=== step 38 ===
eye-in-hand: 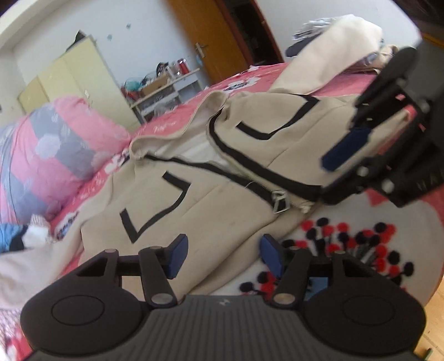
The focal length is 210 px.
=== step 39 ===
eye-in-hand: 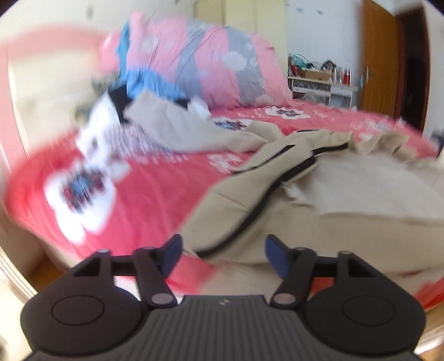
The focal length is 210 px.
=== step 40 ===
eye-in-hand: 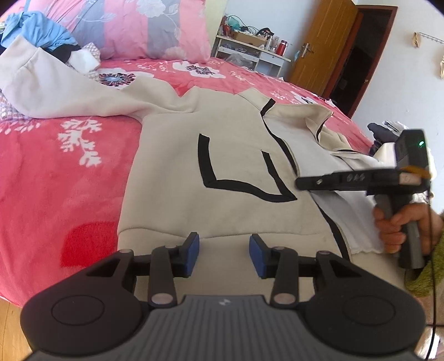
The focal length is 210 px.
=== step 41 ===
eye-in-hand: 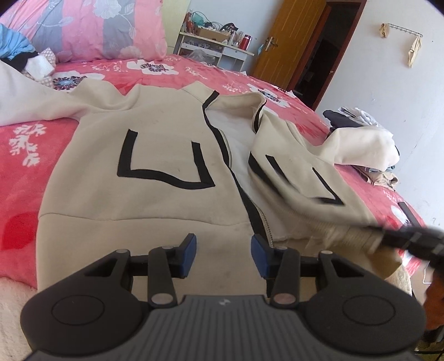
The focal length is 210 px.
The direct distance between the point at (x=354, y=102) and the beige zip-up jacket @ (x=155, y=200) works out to 211.2 cm.
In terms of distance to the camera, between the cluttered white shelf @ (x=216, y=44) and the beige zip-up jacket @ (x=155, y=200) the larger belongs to the cluttered white shelf.
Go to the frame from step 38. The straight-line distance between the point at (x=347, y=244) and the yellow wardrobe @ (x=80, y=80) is 246.0 cm.
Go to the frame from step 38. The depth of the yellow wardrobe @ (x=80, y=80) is 156.2 cm.
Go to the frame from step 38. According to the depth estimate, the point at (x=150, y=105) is 203.3 cm from the camera.
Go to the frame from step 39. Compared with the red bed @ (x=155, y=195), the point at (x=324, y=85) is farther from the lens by 164.6 cm.
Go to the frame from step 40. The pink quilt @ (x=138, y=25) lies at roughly 54.4 cm from the camera.
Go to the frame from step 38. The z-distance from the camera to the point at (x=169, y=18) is 192.0 cm.
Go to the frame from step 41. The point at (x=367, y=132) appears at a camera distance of 50.1 cm.
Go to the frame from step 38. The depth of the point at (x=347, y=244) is 12.9 cm.
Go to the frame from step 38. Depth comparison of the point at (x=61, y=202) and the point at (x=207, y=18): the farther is the point at (x=207, y=18).
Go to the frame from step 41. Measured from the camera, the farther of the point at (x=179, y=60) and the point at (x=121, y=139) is the point at (x=179, y=60).
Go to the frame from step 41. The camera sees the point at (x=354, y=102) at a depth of 158.9 cm.
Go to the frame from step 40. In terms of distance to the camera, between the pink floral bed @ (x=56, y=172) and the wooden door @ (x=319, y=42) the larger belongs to the wooden door.
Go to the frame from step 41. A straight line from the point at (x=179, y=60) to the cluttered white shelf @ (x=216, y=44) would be 125.3 cm long.
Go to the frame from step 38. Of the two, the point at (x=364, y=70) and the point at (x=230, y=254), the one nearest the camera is the point at (x=230, y=254).
